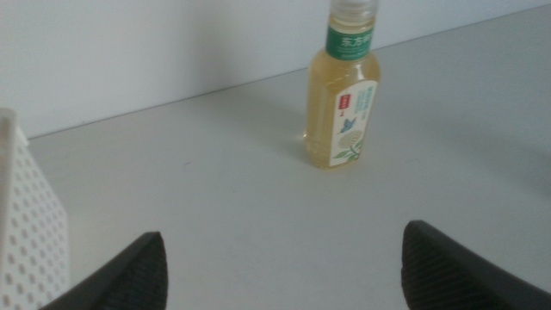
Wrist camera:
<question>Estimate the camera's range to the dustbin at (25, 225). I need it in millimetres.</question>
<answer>About 292 millimetres</answer>
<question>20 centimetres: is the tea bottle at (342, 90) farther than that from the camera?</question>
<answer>Yes</answer>
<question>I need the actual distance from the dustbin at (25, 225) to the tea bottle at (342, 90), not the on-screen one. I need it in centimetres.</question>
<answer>About 27.5 centimetres</answer>
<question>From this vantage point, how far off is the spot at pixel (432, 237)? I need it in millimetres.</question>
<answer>About 102 millimetres</answer>
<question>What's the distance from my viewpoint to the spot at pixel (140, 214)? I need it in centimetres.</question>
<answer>About 42.7 centimetres</answer>
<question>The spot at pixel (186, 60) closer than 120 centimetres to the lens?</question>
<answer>Yes</answer>
